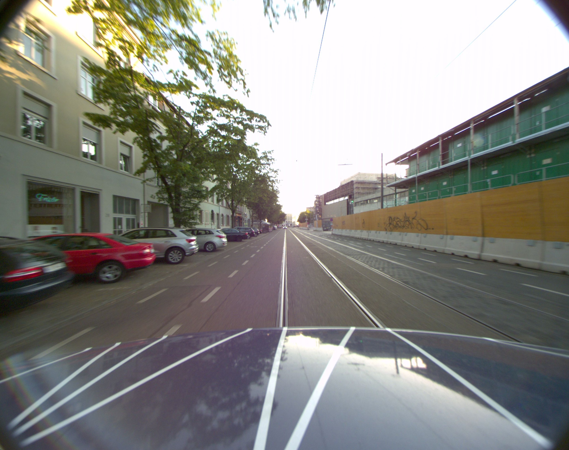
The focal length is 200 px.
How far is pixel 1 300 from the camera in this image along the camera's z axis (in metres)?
3.05

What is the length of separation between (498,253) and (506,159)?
8.94 m

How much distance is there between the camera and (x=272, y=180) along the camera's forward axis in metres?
22.5

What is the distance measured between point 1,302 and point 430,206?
15854 mm

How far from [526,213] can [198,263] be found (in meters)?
13.2

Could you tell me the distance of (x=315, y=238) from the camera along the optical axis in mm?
24827

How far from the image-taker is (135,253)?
6.04 meters

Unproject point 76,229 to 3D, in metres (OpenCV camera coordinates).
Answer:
(-10.58, 0.11, 10.11)

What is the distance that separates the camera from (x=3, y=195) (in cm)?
752

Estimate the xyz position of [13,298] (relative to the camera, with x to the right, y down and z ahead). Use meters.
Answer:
(-4.33, 1.13, 3.18)

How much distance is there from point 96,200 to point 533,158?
81.9 feet

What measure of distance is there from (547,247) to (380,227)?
11.7 m

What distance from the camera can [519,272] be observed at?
725 cm

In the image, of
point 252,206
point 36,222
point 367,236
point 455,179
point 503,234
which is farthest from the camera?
point 252,206

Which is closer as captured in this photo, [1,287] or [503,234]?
[1,287]

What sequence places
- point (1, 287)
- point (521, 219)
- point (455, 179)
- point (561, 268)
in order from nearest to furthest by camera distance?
point (1, 287) → point (561, 268) → point (521, 219) → point (455, 179)

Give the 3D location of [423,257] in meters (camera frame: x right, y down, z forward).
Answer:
(7.04, 1.55, 10.21)

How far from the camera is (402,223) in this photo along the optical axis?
1480 centimetres

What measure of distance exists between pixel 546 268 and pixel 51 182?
64.1ft

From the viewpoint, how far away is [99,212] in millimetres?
11347

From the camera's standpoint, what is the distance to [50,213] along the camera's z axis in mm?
11799

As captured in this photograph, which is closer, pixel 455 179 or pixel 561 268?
pixel 561 268
